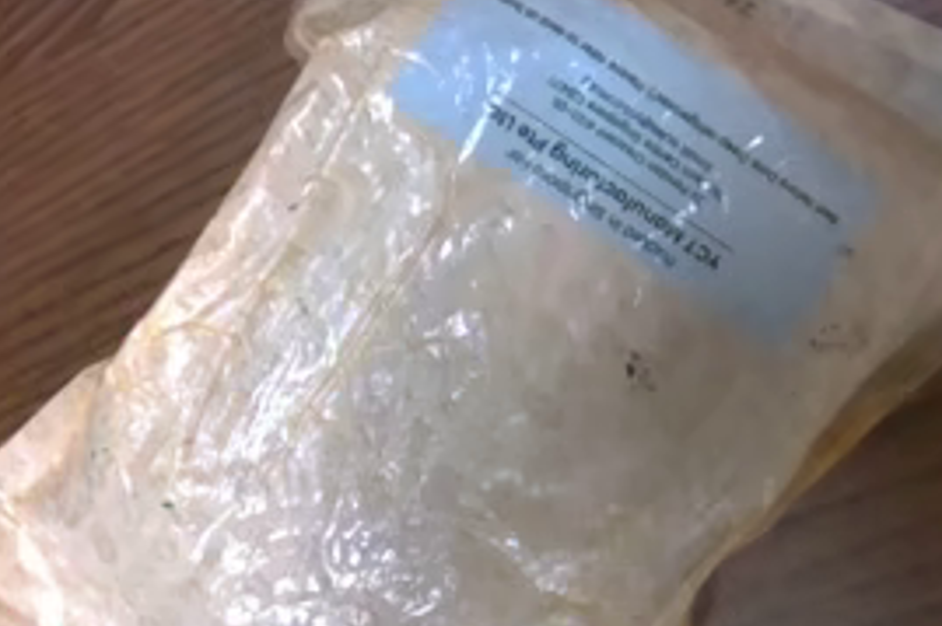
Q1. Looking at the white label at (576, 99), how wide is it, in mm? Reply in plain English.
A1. The width of the white label at (576, 99) is 31mm.

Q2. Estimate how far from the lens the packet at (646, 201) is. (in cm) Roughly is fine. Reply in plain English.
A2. In this image, the depth of the packet at (646, 201) is roughly 19cm.

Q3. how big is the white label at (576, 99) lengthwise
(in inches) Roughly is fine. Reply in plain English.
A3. The estimate for the length of the white label at (576, 99) is 3in.

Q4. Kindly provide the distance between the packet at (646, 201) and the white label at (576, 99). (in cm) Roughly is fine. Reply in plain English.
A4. A string stretched from the packet at (646, 201) to the white label at (576, 99) would measure 2cm.

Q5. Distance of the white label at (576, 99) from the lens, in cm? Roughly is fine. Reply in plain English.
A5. The white label at (576, 99) has a depth from the camera of 18cm.

